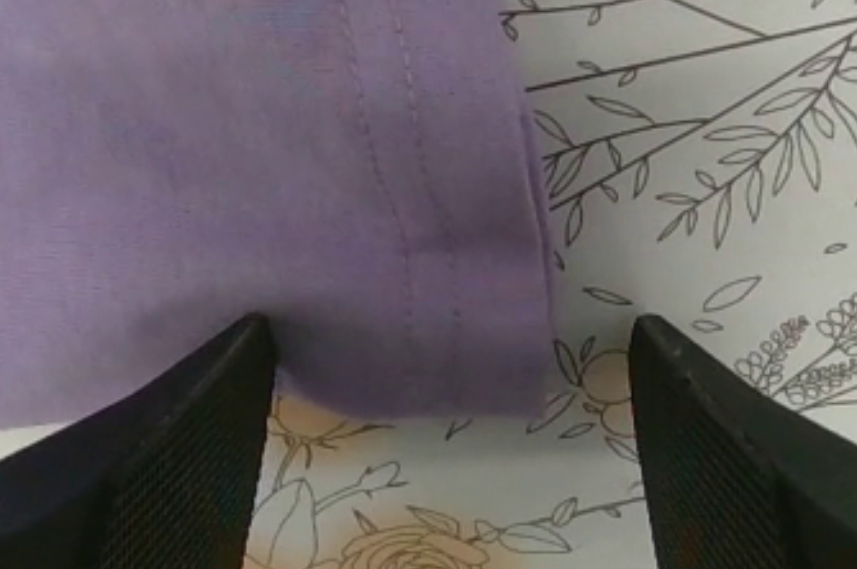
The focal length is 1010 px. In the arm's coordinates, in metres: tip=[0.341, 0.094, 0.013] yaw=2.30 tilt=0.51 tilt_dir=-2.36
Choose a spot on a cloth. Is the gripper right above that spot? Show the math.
Cloth: pixel (73, 44)
Spot straight below the gripper: (449, 330)
Error right in the picture ~ -0.051 m
Error up in the picture ~ 0.043 m
Picture right, in the arm's axes = (cos(yaw), sin(yaw)) = (cos(2.30), sin(2.30)) = (-0.666, 0.746)
Picture up, in the arm's axes = (-sin(yaw), cos(yaw)) = (-0.746, -0.666)
Move = error right * picture right + error up * picture up = -0.051 * (-0.666, 0.746) + 0.043 * (-0.746, -0.666) = (0.002, -0.067) m
Goal = tip + move = (0.341, 0.094) + (0.002, -0.067) = (0.343, 0.027) m
Distance to move = sqrt(0.002**2 + (-0.067)**2) = 0.067 m
Lined up (within 0.02 m)? 0.067 >= 0.02, so no
